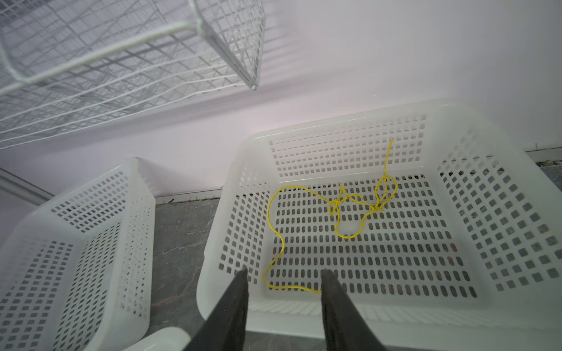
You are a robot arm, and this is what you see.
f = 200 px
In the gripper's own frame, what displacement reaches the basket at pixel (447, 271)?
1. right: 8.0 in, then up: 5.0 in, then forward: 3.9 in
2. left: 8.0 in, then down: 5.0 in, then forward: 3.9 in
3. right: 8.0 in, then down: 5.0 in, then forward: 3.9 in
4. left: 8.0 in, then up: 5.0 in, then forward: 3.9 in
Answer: 3
